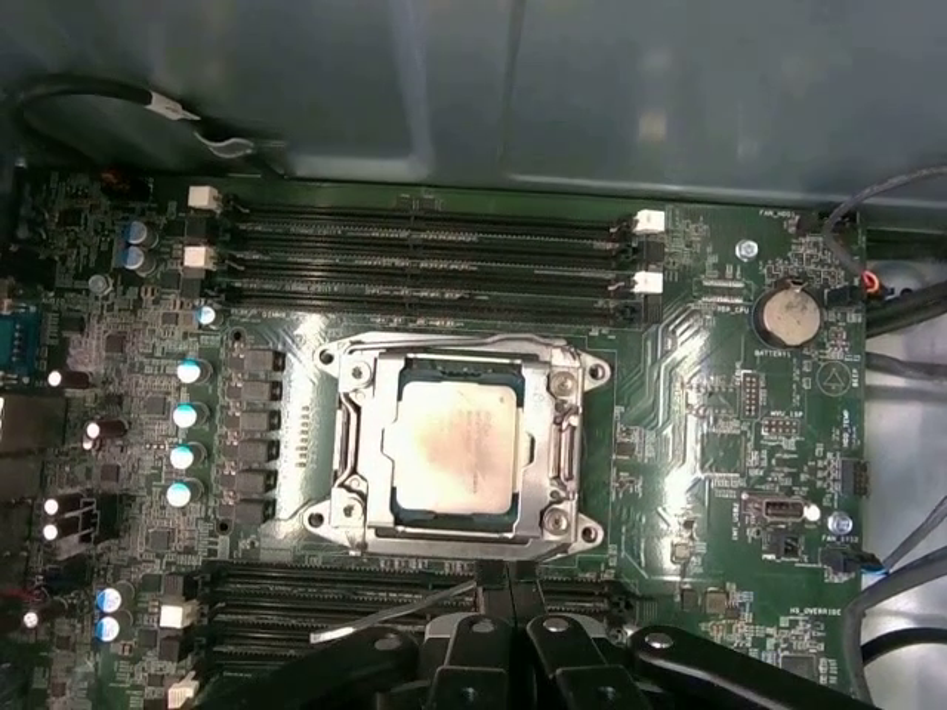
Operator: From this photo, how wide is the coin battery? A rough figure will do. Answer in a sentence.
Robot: From the image, the width of the coin battery is estimated at 2 centimetres.
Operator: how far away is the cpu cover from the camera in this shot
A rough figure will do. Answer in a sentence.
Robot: From the viewpoint of this photo, the cpu cover is 20 centimetres away.
